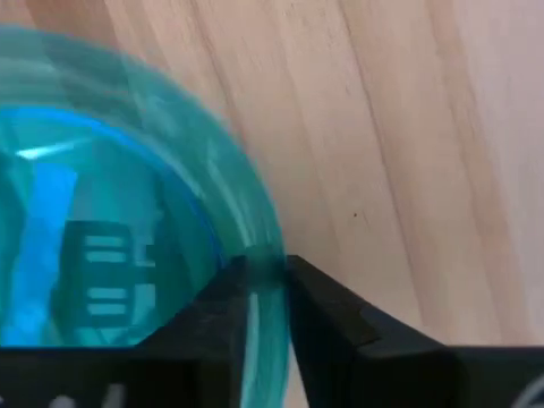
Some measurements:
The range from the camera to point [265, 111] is 11 cm.
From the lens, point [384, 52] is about 11 cm away.
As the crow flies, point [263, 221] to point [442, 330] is 6 cm.
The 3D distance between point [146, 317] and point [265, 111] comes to 7 cm.
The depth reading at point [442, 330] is 12 cm.
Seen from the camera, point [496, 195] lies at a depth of 11 cm.
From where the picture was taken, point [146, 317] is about 11 cm away.
